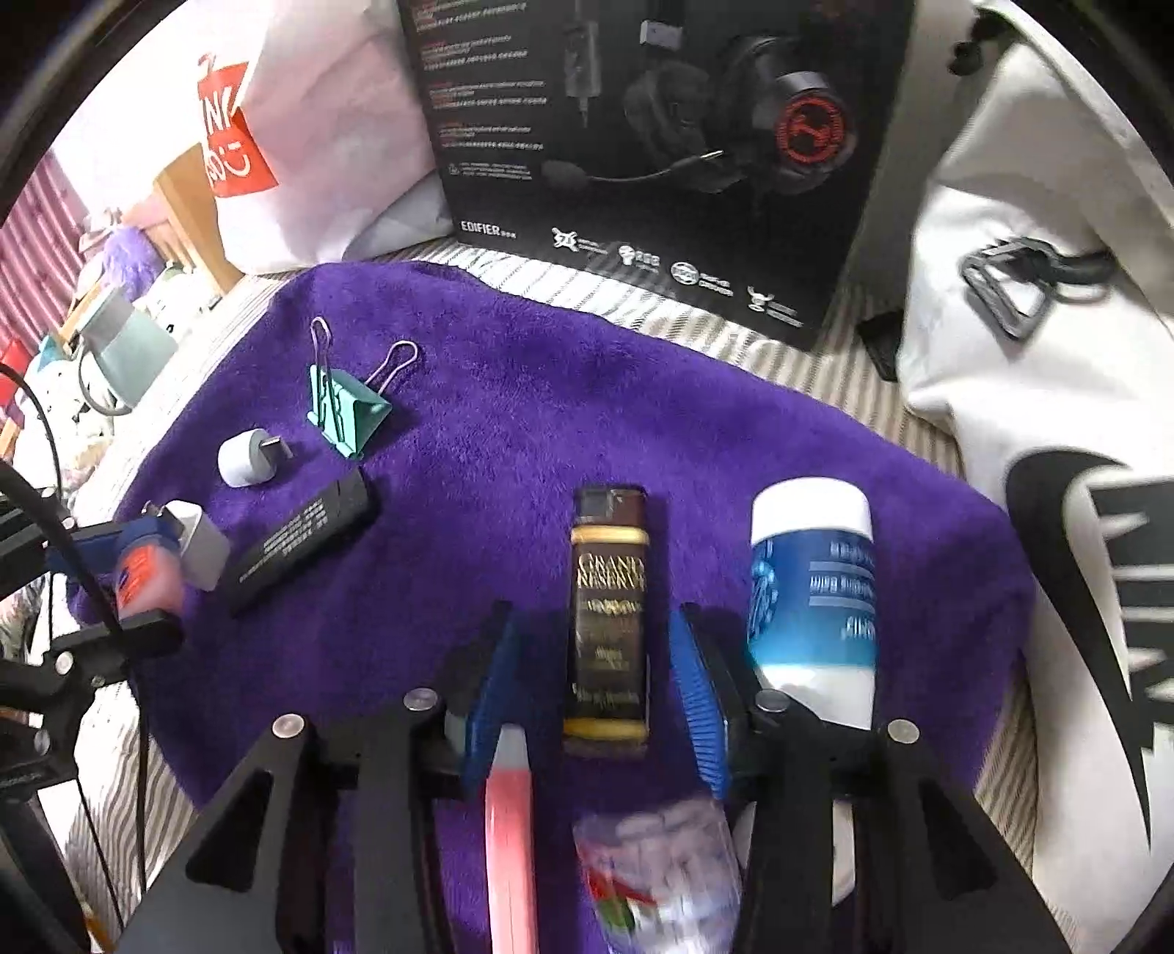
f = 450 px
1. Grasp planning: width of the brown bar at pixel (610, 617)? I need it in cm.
approximately 2.1 cm
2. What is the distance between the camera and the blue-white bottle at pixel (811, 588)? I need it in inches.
approximately 3.8 in
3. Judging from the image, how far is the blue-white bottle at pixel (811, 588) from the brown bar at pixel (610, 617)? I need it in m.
approximately 0.054 m
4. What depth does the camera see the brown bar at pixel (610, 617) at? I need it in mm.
approximately 119 mm
